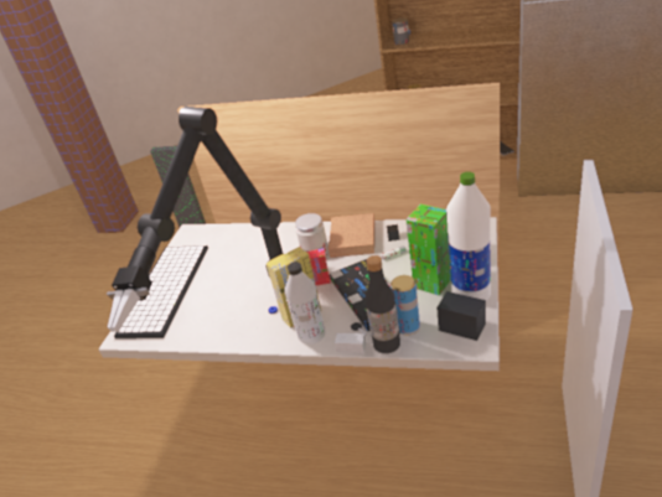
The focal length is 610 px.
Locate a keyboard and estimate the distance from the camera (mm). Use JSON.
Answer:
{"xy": [165, 293], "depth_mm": 1567}

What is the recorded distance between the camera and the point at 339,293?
1479 millimetres

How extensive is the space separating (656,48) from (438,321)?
5.826 feet

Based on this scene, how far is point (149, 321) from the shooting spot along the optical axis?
148.4cm

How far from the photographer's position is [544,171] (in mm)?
2795

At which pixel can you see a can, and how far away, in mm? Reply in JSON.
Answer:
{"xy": [407, 304], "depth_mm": 1267}

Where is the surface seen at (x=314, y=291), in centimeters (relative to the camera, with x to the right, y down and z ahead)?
(-3.5, 9.2, 129.3)

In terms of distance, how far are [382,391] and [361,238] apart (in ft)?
2.355

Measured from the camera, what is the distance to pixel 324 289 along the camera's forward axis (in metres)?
1.500

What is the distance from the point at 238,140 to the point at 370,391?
94.6 cm

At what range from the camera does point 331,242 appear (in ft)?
5.254

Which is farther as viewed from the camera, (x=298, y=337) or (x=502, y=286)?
(x=502, y=286)

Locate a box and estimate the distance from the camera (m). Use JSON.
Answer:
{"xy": [461, 315], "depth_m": 1.254}

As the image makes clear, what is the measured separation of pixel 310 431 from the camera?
1.993 meters

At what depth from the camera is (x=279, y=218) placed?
1.485m

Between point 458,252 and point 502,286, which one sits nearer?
point 458,252

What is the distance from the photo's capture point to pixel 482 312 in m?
1.271

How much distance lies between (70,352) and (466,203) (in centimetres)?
193.9

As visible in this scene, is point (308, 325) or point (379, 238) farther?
point (379, 238)

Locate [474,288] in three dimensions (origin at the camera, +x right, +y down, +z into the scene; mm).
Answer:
(316, 87, 1336)

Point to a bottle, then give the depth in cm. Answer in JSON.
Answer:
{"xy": [470, 239], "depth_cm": 126.1}
